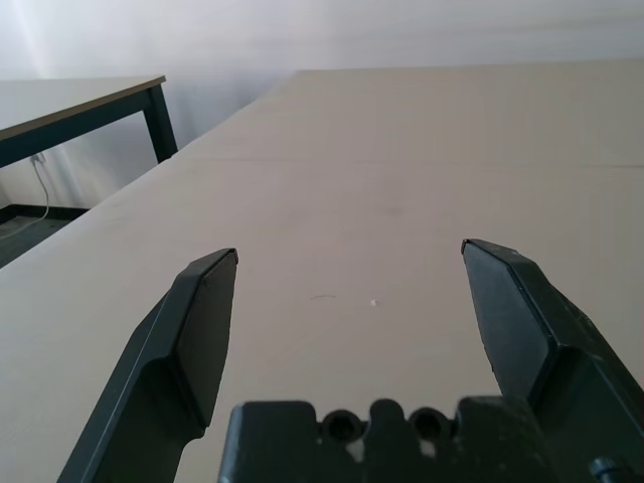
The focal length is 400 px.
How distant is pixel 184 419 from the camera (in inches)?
3.45

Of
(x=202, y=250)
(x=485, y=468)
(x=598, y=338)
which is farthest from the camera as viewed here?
(x=202, y=250)

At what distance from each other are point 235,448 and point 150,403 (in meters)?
0.027

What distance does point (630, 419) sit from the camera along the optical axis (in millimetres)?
65

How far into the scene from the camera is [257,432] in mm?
63

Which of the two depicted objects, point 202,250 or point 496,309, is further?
point 202,250

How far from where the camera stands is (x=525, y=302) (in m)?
0.088

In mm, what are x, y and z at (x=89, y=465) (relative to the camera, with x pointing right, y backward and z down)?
(-36, -61, 34)

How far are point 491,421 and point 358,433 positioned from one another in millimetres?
21

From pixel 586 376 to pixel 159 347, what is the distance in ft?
0.273

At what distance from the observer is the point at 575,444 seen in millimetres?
76

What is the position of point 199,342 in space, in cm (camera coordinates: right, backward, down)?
(-2.9, -9.3, 2.3)

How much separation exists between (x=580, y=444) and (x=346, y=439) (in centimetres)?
4.7

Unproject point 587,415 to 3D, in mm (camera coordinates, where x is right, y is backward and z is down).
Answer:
(49, -74, 32)

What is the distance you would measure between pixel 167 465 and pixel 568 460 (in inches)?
3.14

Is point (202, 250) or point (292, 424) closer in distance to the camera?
point (292, 424)

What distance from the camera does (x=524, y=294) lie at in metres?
0.090

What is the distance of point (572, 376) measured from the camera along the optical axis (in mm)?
78

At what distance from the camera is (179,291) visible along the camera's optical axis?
0.095 m

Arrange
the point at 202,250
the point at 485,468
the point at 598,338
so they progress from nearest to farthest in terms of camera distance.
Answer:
the point at 485,468 < the point at 598,338 < the point at 202,250

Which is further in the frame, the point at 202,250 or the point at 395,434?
the point at 202,250

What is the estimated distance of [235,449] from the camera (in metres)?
0.060
